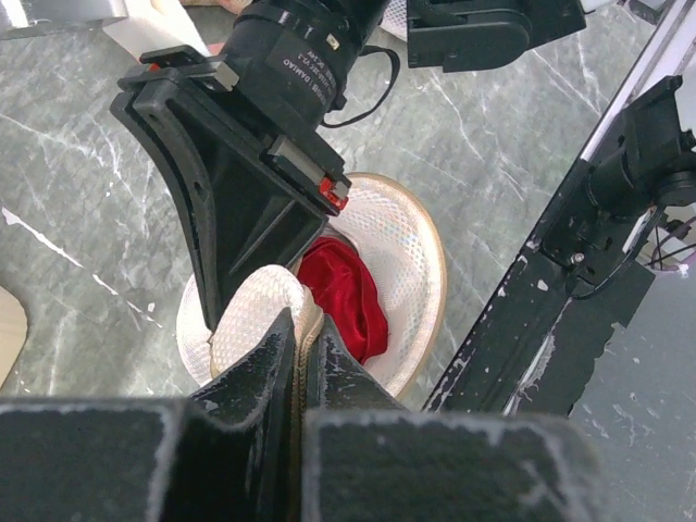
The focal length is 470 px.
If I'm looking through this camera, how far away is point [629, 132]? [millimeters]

403 millimeters

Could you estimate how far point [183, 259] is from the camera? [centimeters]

43.8 centimeters

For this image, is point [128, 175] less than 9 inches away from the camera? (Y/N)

N

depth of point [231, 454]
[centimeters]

4.4 centimeters

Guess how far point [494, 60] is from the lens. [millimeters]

226 millimeters

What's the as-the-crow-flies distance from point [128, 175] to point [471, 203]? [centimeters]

34.3 centimeters

